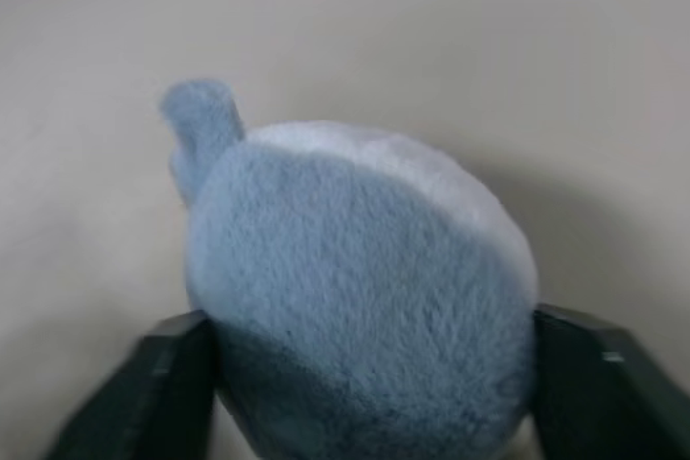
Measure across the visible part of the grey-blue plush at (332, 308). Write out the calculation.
Real span ≈ 5.6 cm
Edges: (219, 345), (528, 247)
Span in the image = √((528 − 219)² + (345 − 247)²) = 324 px
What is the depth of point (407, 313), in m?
0.080
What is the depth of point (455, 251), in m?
0.081
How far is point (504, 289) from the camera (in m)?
0.082
